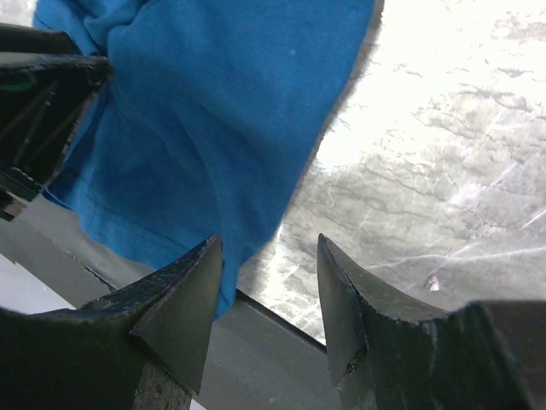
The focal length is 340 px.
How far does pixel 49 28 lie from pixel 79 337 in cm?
21.5

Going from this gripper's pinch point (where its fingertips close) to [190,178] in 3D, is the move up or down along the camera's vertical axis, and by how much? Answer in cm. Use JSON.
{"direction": "up", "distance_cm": 3.3}

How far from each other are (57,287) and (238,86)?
10.73 inches

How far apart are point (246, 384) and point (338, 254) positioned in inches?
6.89

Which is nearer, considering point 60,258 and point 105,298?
point 105,298

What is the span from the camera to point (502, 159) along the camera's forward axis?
0.143 metres

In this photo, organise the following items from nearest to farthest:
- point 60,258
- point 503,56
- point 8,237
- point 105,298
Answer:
point 105,298
point 503,56
point 60,258
point 8,237

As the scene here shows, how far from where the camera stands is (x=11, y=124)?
0.487 ft

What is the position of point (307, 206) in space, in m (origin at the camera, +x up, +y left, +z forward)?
(-0.002, -0.015, 0.187)

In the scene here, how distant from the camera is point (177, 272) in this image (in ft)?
0.329

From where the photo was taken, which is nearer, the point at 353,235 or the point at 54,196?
the point at 353,235

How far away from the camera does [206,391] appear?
26.3cm

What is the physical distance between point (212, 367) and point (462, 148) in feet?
0.738

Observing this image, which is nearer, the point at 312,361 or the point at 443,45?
the point at 443,45

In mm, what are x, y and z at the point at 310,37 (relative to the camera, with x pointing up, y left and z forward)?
(77, -14, 154)

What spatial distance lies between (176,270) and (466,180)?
0.130m

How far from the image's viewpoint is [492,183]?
0.147 meters

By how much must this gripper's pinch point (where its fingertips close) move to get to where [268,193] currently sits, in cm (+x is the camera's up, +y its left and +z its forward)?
(2.4, 0.1, 3.8)

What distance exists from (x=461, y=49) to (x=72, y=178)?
0.268 metres

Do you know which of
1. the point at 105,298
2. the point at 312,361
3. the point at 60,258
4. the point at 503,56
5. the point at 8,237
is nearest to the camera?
the point at 105,298

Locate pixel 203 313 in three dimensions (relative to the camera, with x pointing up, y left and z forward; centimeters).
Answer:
(-3.8, 2.6, 11.5)

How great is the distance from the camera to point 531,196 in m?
0.142

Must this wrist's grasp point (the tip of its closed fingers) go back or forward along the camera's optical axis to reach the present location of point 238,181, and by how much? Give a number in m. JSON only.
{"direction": "forward", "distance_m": 0.038}

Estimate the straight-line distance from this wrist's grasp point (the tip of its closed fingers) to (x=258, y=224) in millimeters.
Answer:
46

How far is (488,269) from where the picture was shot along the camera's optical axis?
157 mm

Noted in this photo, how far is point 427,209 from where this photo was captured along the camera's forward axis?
161mm

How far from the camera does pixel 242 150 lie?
0.181m
